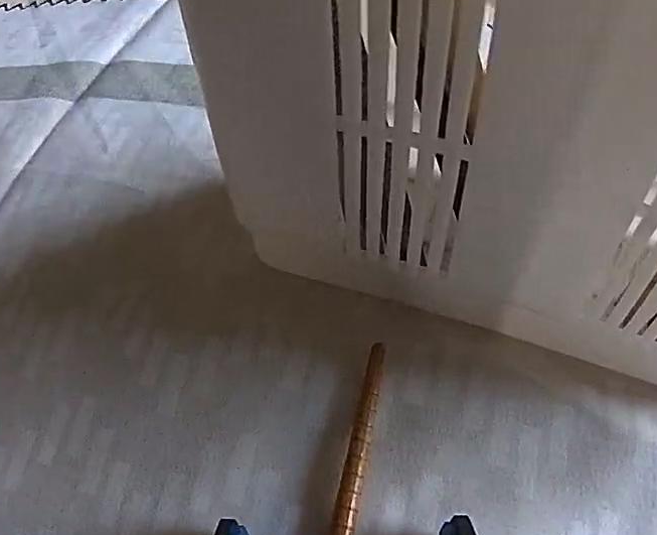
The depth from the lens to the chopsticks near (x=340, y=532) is 4.7 in.
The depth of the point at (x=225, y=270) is 6.4 in.
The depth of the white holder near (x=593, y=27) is 2.9 in.
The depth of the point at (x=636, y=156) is 3.4 in.
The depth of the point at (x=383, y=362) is 5.7 in.
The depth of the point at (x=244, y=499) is 5.0 in.
